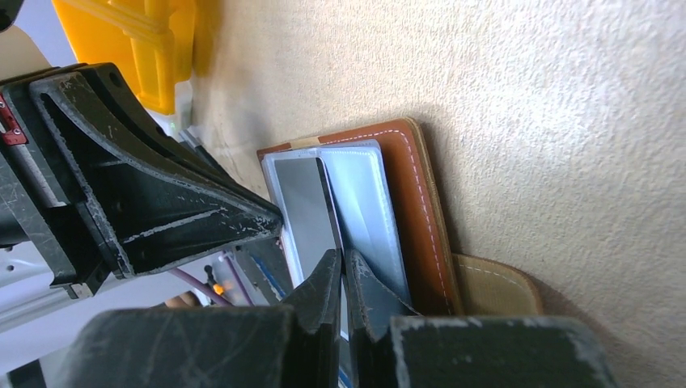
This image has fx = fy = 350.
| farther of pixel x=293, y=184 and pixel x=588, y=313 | pixel x=293, y=184 |
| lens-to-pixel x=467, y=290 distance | 10.2cm |
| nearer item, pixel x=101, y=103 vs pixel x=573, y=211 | pixel x=573, y=211 |
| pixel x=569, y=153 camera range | 6.7cm |
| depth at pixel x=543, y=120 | 6.9cm |
